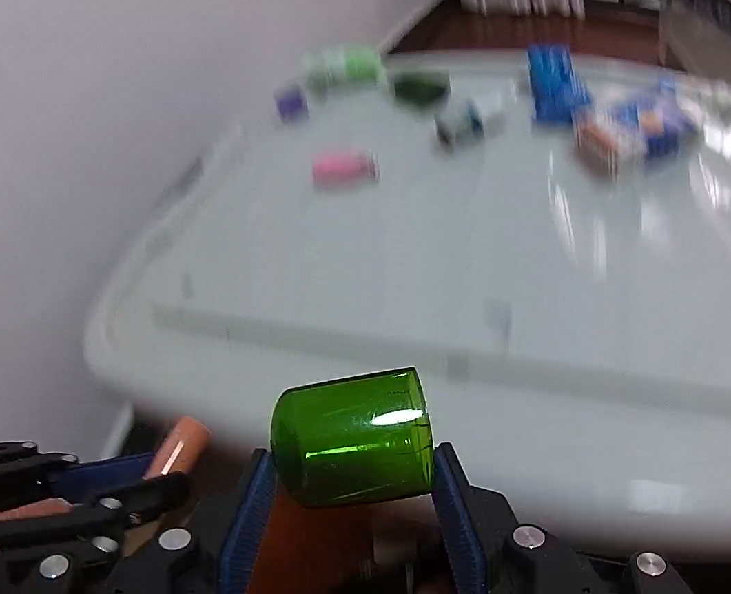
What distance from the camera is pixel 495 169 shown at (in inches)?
11.97

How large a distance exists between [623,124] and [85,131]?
2.072 ft

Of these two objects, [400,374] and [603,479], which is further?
[603,479]

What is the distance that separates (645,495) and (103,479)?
249 millimetres

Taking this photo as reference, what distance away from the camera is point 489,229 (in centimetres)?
26.7

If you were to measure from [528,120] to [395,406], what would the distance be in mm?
324

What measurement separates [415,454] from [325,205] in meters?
0.252

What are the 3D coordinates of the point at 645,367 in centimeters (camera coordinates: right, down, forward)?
(14.4, 3.1, 18.0)

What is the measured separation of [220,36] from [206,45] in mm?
45

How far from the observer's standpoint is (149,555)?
0.203 ft

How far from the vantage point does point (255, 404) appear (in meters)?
0.226

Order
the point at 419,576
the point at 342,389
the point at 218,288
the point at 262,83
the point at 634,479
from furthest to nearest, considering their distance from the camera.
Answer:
the point at 262,83
the point at 419,576
the point at 218,288
the point at 634,479
the point at 342,389

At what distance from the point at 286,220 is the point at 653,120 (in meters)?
0.310

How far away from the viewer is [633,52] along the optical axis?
1.179m

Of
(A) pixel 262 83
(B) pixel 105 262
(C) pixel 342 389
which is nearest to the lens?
(C) pixel 342 389

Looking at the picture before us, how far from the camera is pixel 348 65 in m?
0.420

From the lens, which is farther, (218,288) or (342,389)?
(218,288)

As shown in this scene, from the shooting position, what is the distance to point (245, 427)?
0.719 feet

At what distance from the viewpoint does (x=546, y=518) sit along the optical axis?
0.155m

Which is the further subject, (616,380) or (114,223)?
(114,223)

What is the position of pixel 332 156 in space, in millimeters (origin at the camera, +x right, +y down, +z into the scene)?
(-27, -121, 348)

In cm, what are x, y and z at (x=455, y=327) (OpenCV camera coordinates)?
(4.9, 1.6, 22.6)

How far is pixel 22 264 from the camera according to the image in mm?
419
